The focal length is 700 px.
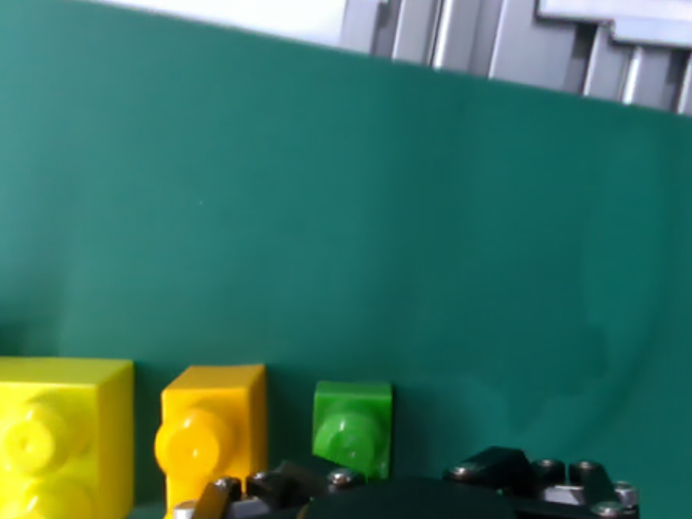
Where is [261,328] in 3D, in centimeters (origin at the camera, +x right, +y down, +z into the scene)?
(-3.5, 2.9, 29.8)

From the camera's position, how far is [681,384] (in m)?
0.290

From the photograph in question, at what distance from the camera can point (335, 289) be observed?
29.5cm

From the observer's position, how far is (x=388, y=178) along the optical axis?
289 millimetres

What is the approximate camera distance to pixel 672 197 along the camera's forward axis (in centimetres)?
28.3

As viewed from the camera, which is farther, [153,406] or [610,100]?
[153,406]

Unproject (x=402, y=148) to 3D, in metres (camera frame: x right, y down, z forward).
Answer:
(0.023, -0.045, 0.288)

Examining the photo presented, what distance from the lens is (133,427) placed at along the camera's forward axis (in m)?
0.303

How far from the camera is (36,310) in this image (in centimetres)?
30.2

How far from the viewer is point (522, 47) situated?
0.935ft

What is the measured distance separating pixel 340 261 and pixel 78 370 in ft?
0.361

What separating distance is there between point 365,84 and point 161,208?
97 mm

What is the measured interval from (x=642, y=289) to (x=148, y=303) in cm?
20.6

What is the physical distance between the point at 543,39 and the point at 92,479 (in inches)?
9.56

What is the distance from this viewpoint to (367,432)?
261 millimetres

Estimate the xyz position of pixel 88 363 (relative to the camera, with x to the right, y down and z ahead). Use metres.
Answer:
(-0.103, 0.042, 0.294)

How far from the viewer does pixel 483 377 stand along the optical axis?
0.967ft

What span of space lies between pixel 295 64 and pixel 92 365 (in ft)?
0.478

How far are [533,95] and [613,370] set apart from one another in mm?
120
